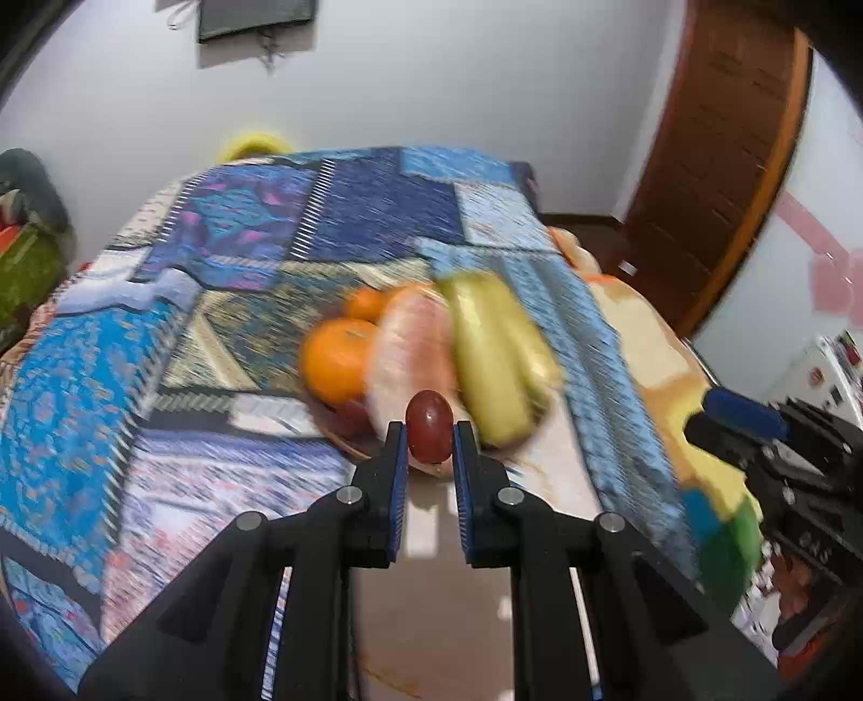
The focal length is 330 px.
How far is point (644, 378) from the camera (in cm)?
27.3
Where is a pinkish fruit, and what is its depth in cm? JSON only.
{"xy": [413, 356], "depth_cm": 17.4}
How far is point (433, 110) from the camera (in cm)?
105.8
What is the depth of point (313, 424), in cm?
20.7
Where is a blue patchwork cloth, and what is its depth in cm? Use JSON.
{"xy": [227, 302], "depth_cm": 27.1}
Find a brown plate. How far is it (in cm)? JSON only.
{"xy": [346, 444], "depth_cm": 17.8}
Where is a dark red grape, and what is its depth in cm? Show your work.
Position in the image: (429, 426)
Edge pixels: (429, 390), (429, 465)
Apparent size = 465 - 390 = 75 px
Real size ≈ 3.0 cm
Depth = focal length · real size / apparent size = 330 · 3.0 / 75 = 13.2 cm
